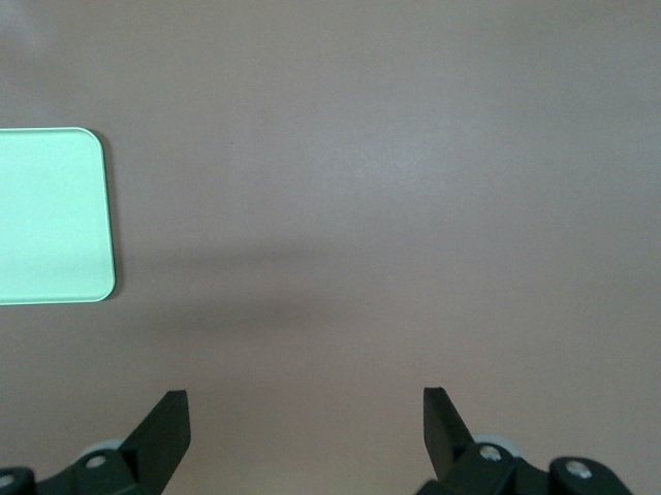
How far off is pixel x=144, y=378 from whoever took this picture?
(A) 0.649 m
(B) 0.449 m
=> A
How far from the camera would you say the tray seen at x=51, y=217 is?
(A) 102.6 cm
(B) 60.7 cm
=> B
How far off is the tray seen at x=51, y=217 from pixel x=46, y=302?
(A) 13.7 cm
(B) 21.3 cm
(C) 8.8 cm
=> A
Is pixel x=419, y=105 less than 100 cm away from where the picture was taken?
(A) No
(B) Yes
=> B
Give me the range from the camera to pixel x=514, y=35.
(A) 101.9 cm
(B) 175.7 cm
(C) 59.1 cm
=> C
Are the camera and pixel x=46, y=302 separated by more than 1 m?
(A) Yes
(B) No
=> B
